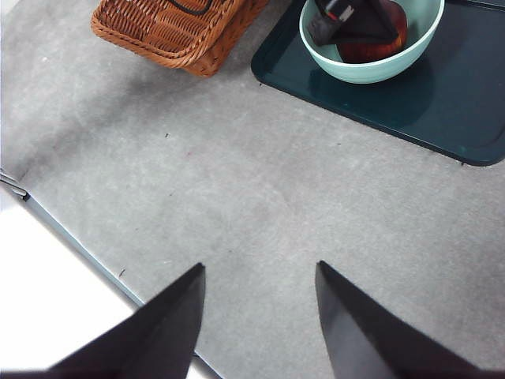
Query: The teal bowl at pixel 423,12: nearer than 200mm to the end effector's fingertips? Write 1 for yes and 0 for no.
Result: 0
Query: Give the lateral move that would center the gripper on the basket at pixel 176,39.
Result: 10.6cm left.
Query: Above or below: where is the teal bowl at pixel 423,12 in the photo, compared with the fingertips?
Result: Above.
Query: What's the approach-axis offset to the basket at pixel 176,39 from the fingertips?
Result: 39.2cm.
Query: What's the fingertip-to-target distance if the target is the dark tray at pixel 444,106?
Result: 26.8cm.
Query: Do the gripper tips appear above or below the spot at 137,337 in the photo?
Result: Above.
